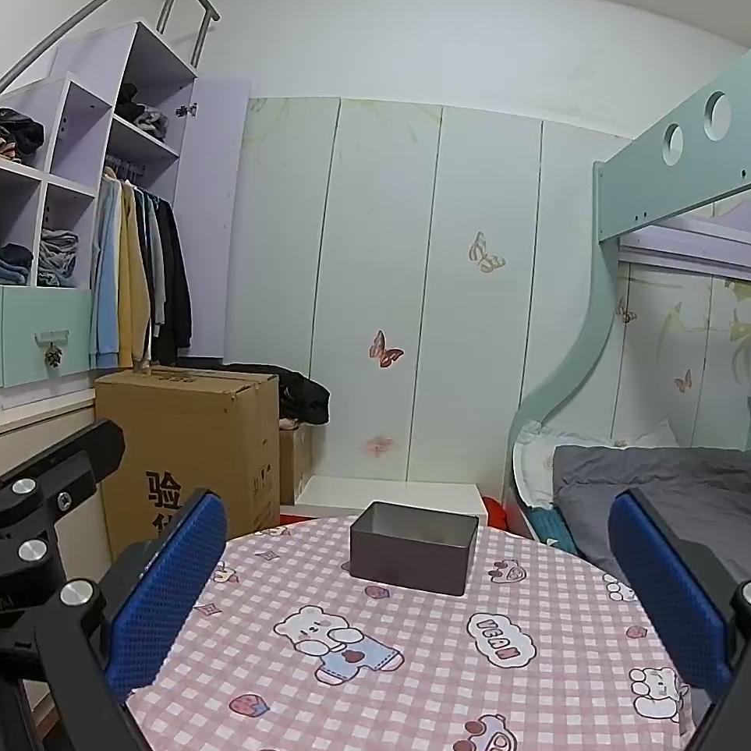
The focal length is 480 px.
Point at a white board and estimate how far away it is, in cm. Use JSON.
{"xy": [371, 277], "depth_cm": 174.8}
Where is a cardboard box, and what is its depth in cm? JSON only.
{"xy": [293, 443], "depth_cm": 146.0}
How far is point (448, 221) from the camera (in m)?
1.733
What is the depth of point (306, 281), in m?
1.747
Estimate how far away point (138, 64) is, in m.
1.353
